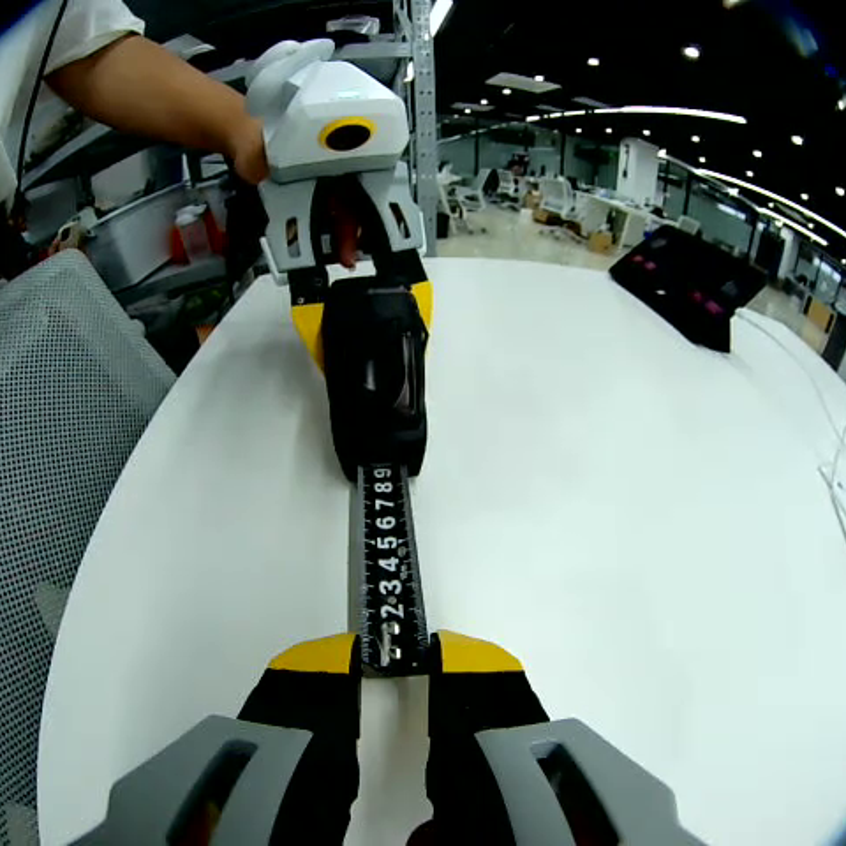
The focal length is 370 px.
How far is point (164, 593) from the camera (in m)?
0.136
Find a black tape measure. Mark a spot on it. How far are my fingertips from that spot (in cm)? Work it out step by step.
Where the fingertips would meet: at (406, 617), depth ≈ 12.5 cm
Black tape measure: at (393, 617), depth ≈ 11.6 cm
Forward = object depth - fingertip depth = 11.6 - 12.5 = -0.9 cm
Right of the fingertips ≈ -0.5 cm
Down from the fingertips ≈ -0.4 cm
Straight-line distance = sqrt(forward^2 + right^2 + down^2) = sqrt((-0.9)^2 + (-0.5)^2 + (-0.4)^2) = 1.1 cm
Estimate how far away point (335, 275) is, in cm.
43.7
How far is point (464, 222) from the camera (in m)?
3.106
